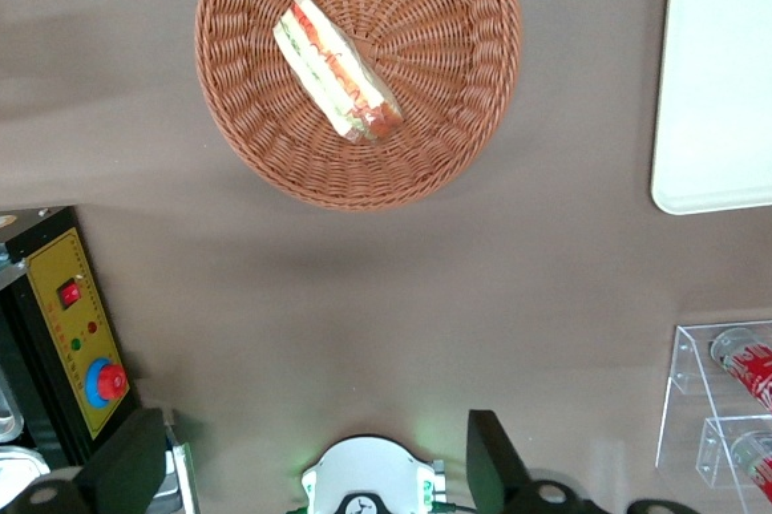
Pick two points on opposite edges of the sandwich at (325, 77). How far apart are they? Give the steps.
True size ≈ 5.4 cm
Edges: (307, 92), (358, 51)
Apparent size = √((358 − 307)² + (92 − 51)²) = 65 px
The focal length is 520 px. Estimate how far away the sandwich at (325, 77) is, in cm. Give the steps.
Distance = focal length × true size / apparent size = 520 × 5.4 / 65 = 43.2 cm
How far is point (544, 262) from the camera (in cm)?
59.5
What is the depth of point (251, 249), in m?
0.608
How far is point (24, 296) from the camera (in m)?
0.510
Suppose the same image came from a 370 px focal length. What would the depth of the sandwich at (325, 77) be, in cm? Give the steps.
Distance = focal length × true size / apparent size = 370 × 5.4 / 65 = 30.7 cm
